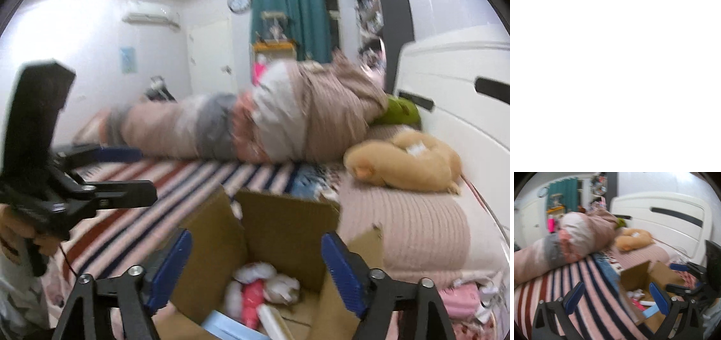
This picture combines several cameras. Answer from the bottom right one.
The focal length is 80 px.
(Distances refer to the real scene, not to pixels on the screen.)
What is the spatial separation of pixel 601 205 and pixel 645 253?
1.837 metres

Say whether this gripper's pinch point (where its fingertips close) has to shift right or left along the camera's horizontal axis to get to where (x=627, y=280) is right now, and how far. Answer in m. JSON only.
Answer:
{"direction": "right", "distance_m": 0.034}

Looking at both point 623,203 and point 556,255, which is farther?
point 623,203

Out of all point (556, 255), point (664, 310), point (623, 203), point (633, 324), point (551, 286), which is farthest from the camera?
point (623, 203)

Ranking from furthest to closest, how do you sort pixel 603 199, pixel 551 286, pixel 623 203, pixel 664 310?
pixel 603 199 → pixel 623 203 → pixel 551 286 → pixel 664 310

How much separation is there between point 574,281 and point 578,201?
2.854 metres

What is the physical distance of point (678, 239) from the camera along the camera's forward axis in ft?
1.610

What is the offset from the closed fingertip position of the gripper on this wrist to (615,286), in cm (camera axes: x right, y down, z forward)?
(-1.0, 10.5, 26.2)

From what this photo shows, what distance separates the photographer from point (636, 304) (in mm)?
275

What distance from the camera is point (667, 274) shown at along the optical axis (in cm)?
24.7

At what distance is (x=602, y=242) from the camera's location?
0.622 m

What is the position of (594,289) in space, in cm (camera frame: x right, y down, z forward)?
(-11.6, 15.3, 37.5)

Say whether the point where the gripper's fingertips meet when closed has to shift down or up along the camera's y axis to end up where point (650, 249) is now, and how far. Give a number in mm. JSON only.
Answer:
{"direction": "up", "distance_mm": 105}

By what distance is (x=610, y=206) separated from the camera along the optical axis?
1.238 meters

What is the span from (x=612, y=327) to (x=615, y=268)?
13.64 inches

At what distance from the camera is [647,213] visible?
2.243 ft

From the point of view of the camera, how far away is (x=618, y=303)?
0.313 metres

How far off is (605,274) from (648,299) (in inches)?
11.10

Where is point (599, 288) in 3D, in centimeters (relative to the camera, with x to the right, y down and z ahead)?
(-9.3, 14.7, 38.2)

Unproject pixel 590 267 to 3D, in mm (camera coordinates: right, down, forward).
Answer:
(-186, 55, 524)

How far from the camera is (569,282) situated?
398mm

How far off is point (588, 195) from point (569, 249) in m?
2.725

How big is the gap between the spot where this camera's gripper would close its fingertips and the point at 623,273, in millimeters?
112

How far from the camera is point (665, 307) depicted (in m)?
0.062

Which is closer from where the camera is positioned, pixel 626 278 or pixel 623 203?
pixel 626 278

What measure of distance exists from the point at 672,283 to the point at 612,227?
1.904 ft
